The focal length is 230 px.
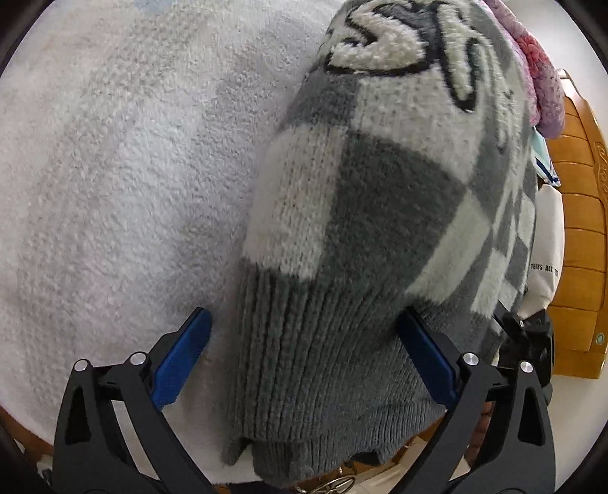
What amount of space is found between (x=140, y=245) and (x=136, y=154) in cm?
5.2

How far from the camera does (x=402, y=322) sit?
0.345 feet

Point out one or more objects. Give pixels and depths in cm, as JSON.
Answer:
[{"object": "white fleece blanket", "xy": [114, 171], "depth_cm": 9.6}, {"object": "grey-and-white checkered knit sweater", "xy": [384, 213], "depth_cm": 8.7}]

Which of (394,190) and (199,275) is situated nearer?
(394,190)

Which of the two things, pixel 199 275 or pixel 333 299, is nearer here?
pixel 333 299

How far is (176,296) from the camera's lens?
12.1 centimetres

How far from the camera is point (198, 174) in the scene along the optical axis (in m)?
0.118

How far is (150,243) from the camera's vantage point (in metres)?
0.113

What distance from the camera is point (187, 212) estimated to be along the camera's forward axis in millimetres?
119

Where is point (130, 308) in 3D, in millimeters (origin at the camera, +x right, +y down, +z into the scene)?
(-106, 38, 111)

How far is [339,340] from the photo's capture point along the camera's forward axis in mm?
96

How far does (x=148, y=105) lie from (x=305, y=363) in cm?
16.3

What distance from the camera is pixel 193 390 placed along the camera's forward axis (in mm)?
117

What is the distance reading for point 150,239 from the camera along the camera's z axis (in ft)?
0.370

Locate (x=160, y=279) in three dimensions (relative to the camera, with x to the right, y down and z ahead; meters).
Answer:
(-0.084, 0.020, 0.118)

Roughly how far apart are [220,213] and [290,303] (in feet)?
0.232

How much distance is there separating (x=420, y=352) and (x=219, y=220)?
0.123 meters
